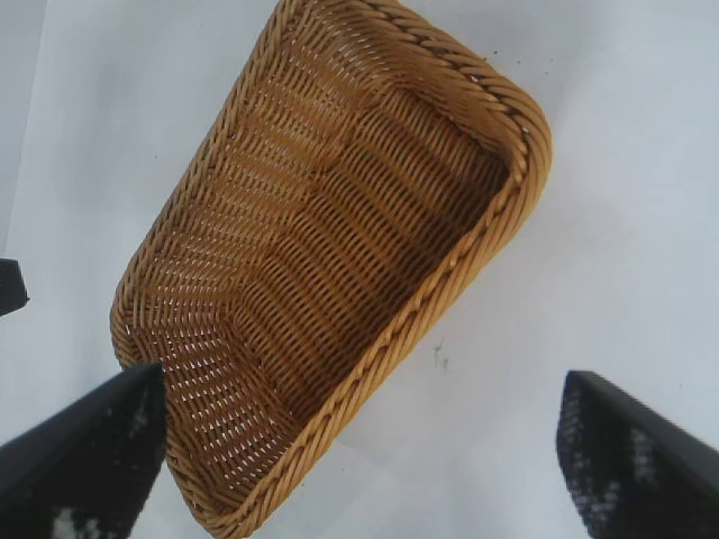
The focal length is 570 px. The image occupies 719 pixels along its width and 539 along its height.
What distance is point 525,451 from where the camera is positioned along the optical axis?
302 mm

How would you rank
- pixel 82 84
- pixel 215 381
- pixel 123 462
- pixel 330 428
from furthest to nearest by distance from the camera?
pixel 82 84 > pixel 215 381 > pixel 330 428 > pixel 123 462

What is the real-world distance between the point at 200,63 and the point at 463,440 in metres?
0.36

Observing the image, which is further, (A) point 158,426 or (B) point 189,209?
(B) point 189,209

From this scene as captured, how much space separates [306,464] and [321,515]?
9.5cm

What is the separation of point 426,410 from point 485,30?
227mm

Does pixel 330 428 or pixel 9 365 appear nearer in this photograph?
pixel 330 428

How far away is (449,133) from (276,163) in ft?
0.37

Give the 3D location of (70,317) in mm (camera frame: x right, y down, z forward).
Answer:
(-271, 56, 538)

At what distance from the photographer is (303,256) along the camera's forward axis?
392mm

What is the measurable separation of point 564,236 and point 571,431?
206 millimetres

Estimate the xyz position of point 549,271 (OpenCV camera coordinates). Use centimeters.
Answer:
(9.9, 0.8, 30.7)

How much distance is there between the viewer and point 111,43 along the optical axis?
560mm

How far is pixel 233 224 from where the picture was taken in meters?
0.38

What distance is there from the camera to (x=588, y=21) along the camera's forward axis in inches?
12.35

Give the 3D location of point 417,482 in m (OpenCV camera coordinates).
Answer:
(0.031, 0.129, 0.332)

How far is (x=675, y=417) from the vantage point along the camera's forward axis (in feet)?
0.88

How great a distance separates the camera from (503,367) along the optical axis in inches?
12.35

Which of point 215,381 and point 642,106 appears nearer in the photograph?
point 642,106

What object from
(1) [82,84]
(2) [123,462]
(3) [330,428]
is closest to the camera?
(2) [123,462]

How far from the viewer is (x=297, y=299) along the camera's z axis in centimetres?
39.1

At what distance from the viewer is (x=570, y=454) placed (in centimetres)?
11.6

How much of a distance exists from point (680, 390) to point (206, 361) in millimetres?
279
